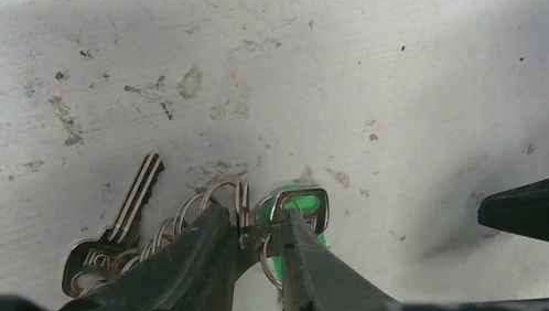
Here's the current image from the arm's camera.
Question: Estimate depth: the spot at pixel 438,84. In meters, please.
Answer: 0.196 metres.

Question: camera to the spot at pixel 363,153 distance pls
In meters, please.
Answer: 0.188 metres.

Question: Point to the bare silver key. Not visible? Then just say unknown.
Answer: 126,222

